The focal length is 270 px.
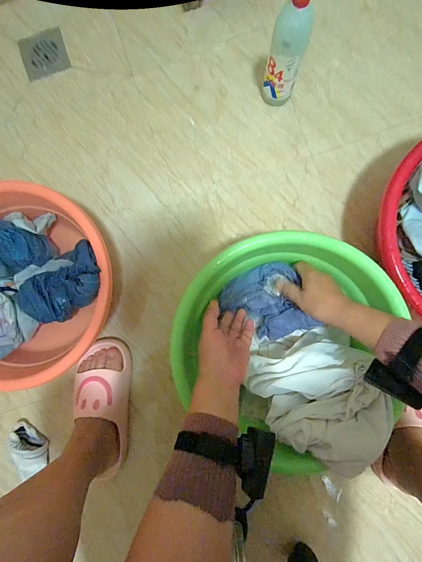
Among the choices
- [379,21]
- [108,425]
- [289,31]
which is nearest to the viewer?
[289,31]

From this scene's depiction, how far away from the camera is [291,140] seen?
55.1 cm

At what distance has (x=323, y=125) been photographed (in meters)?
0.549

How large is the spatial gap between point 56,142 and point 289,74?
1.586 ft

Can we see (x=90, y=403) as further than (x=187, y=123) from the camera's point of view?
No

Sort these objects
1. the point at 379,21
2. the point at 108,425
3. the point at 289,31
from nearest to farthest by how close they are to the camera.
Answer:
1. the point at 289,31
2. the point at 108,425
3. the point at 379,21

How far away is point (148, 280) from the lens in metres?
0.554

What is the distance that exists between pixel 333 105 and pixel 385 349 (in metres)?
0.494

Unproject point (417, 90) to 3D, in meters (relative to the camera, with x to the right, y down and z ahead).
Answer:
(0.415, -0.383, 0.538)

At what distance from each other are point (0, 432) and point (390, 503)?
0.785 metres

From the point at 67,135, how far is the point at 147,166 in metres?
0.185

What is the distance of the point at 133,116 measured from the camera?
22.39 inches

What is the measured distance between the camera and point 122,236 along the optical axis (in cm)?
56.0

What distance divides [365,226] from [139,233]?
0.461 meters

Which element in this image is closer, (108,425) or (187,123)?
(108,425)

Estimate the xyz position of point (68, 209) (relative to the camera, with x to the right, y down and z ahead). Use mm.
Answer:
(-232, -116, 436)

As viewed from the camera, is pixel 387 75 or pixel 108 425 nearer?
pixel 108 425

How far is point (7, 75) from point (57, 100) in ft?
0.419

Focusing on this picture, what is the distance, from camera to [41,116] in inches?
22.76

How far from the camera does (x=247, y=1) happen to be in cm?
54.7

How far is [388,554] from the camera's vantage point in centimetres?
51.2

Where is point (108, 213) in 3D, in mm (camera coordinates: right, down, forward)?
(-214, -141, 560)

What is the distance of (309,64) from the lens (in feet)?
1.792
